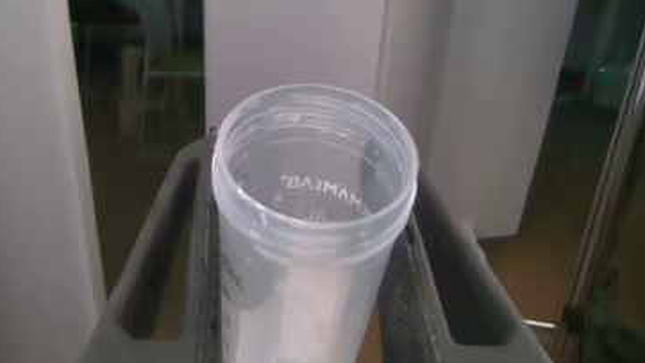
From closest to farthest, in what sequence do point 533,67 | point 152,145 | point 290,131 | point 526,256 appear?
point 290,131 < point 533,67 < point 526,256 < point 152,145

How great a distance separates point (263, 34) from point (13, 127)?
57.2 cm

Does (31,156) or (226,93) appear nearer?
(31,156)

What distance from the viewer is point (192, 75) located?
2706 mm

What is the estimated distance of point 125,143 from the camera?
2.73 m

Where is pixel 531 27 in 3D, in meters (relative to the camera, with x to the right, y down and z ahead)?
(0.589, -0.438, 1.744)

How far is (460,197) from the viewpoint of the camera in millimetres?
1972

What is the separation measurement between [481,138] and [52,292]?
1.37 m

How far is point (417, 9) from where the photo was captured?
4.578 feet

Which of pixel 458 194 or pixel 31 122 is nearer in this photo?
pixel 31 122

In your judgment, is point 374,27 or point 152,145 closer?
point 374,27

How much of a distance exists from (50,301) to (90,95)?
249.4cm

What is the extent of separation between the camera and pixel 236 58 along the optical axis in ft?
4.06

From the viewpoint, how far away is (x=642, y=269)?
2080 millimetres

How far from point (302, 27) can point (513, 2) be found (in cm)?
74.3

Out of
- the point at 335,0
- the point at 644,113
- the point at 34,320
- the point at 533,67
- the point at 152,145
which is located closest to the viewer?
the point at 644,113

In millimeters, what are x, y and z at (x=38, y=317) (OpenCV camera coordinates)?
(-520, 250, 1003)

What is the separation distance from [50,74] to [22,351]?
58.5 cm

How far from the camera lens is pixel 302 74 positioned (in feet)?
4.24

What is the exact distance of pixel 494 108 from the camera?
1843 millimetres

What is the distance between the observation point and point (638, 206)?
8.107ft

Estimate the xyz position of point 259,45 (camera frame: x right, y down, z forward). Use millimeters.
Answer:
(-136, -290, 1238)

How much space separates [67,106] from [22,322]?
0.47 meters
